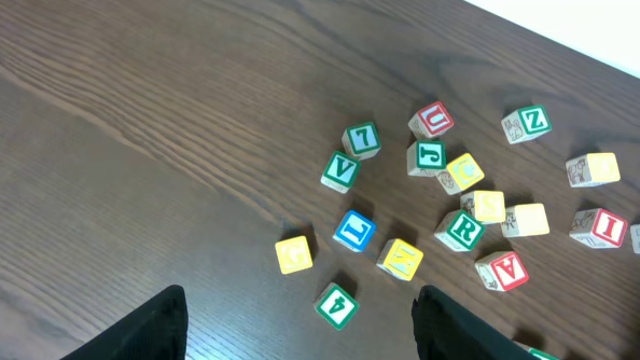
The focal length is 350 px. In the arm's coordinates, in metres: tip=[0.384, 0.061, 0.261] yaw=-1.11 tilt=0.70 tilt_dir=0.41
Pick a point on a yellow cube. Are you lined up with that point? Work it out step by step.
Yellow cube: at (293, 255)
Where the gripper would land, going straight down: (284, 279)
Gap right in the image ≈ 0.008 m
Gap up in the image ≈ 0.022 m
Image right, in the arm's axes = (cos(yaw), sin(yaw)) = (cos(-1.11), sin(-1.11)) = (0.445, -0.896)
Image up, in the arm's axes = (-sin(yaw), cos(yaw)) = (0.896, 0.445)
Move = gap right × image right + gap up × image up = 0.008 × (0.445, -0.896) + 0.022 × (0.896, 0.445) = (0.023, 0.003) m
Goal = tip + move = (0.384, 0.061) + (0.023, 0.003) = (0.407, 0.064) m
Length of the move = √(0.023² + 0.003²) = 0.023 m
Lined up (within 0.02 m)? 0.023 ≥ 0.02, so no
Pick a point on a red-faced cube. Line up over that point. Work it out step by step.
Red-faced cube: at (430, 123)
Where the gripper would land, going straight down: (284, 279)
Gap right in the image ≈ 0.148 m
Gap up in the image ≈ 0.157 m
Image right, in the arm's axes = (cos(yaw), sin(yaw)) = (cos(-1.11), sin(-1.11)) = (0.445, -0.896)
Image up, in the arm's axes = (-sin(yaw), cos(yaw)) = (0.896, 0.445)
Move = gap right × image right + gap up × image up = 0.148 × (0.445, -0.896) + 0.157 × (0.896, 0.445) = (0.207, -0.063) m
Goal = tip + move = (0.384, 0.061) + (0.207, -0.063) = (0.591, -0.002) m
Length of the move = √(0.207² + (-0.063)²) = 0.216 m
Lined up before moving (within 0.02 m)? 0.216 ≥ 0.02, so no
